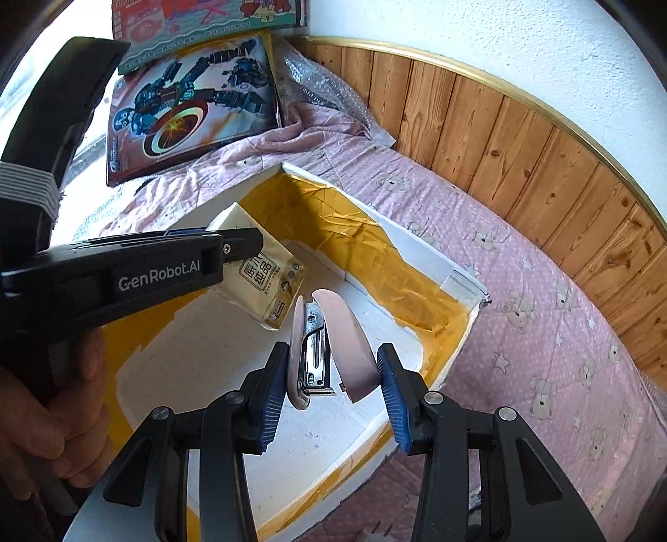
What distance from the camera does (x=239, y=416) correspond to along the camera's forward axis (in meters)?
0.071

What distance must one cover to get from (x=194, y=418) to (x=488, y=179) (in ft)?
1.664

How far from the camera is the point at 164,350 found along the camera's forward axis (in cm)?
24.0

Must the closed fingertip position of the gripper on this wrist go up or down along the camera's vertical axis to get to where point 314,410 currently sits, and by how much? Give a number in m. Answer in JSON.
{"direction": "down", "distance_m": 0.085}

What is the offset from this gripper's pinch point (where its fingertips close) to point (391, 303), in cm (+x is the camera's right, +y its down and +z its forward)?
(5.8, -1.6, 12.8)

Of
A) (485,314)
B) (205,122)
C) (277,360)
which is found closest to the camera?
(277,360)

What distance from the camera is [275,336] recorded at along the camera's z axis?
0.857 feet

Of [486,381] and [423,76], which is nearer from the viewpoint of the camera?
[486,381]

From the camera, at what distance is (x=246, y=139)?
0.428 m

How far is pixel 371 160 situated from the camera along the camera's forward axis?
0.448 m

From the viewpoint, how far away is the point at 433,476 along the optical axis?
46 millimetres

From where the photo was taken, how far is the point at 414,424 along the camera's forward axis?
0.068 meters

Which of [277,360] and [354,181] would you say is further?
[354,181]

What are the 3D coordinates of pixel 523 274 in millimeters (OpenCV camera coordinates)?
(299, -12, 322)

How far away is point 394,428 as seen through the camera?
0.081m

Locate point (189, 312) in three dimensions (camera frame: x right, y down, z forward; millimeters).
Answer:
(-161, 33, 255)

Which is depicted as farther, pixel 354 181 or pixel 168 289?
pixel 354 181

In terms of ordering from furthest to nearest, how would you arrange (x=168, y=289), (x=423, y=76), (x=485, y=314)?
(x=423, y=76), (x=485, y=314), (x=168, y=289)

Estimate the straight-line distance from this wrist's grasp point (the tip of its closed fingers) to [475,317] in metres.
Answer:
0.094

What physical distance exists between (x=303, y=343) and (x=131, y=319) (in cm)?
19.6

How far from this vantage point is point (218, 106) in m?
0.409

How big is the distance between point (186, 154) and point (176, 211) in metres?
0.164

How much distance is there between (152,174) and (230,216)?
0.457 metres

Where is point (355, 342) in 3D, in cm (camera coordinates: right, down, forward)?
(1.0, 2.7, 11.3)

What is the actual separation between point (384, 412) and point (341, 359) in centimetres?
15.0

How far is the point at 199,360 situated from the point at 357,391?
0.208m

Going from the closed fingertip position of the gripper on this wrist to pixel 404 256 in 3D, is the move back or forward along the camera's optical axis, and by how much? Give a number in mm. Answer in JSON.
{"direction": "forward", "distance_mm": 73}
